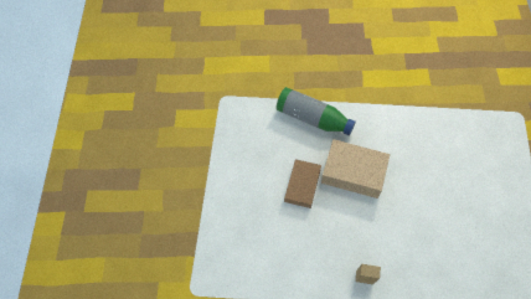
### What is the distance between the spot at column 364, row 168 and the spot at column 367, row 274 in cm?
19.1

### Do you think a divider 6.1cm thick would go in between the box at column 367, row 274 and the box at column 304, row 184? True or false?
True

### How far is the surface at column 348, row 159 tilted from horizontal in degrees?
0

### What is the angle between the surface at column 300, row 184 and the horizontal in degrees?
0

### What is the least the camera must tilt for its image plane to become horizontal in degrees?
27

